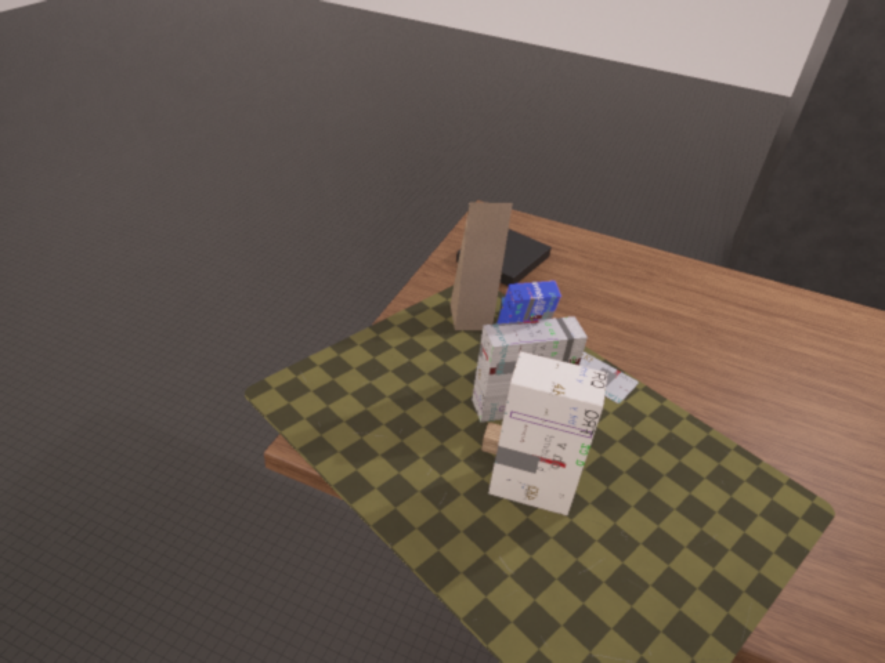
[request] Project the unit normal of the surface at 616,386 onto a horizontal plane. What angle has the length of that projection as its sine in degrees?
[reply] approximately 0°
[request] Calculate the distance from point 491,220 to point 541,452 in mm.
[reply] approximately 304 mm
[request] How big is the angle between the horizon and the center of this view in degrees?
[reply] approximately 39°
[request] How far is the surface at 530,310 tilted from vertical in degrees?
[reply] approximately 13°
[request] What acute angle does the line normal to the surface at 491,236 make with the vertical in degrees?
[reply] approximately 90°
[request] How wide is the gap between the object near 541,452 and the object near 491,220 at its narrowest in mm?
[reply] approximately 231 mm
